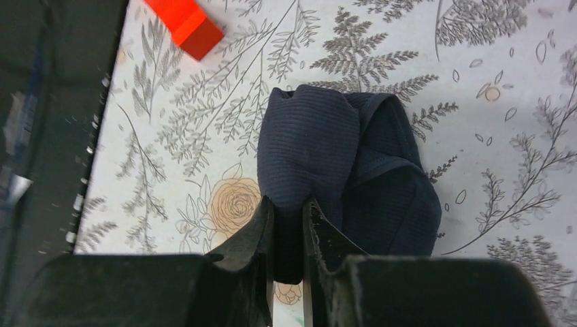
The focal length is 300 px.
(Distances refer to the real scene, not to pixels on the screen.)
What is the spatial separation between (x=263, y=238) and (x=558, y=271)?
162 millimetres

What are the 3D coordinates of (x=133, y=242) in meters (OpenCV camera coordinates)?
(-0.108, 0.052, 0.200)

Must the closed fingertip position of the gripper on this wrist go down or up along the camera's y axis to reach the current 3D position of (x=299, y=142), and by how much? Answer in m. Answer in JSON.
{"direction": "up", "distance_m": 0.029}

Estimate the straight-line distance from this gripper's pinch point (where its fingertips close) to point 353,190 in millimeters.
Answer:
36

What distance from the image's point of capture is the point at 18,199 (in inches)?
8.59

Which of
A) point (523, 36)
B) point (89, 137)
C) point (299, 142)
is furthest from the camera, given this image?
point (89, 137)

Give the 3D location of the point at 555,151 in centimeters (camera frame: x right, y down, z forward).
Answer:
(13.9, -0.8, 15.3)

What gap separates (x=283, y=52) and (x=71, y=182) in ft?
0.580

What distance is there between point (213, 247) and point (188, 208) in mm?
30

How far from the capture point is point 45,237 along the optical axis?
0.701 ft

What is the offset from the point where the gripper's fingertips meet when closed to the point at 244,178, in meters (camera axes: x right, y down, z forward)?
(-0.029, -0.011, 0.037)

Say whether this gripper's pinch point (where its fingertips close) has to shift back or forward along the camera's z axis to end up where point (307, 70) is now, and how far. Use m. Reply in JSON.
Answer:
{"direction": "forward", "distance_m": 0.031}

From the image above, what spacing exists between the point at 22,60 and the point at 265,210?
0.236m

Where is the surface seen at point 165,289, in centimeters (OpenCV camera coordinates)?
(-1.4, 1.3, 3.2)

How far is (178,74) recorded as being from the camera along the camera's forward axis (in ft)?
0.647

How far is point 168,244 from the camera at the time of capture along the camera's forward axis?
0.639ft

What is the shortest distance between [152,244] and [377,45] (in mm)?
192

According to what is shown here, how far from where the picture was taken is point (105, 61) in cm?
20.9

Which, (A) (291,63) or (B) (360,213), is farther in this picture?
(A) (291,63)

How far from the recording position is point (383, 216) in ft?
0.514

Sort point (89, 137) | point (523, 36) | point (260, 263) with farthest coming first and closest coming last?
point (89, 137), point (523, 36), point (260, 263)

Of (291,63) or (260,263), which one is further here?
(291,63)

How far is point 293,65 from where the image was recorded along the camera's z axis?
182 mm

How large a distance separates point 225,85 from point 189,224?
93 millimetres

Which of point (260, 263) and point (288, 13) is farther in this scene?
point (288, 13)

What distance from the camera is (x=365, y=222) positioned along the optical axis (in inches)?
6.25

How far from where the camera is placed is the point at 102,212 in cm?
20.6
